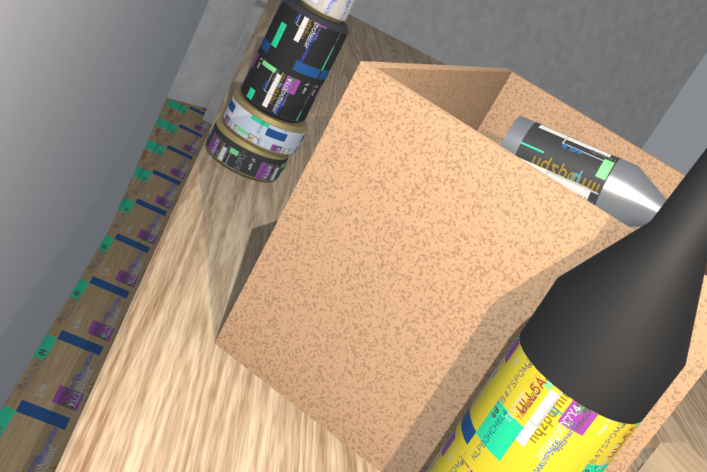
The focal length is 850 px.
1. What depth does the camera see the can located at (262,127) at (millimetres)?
857 millimeters
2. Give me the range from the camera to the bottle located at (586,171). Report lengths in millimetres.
703 millimeters
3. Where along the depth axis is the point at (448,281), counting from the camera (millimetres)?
516 millimeters
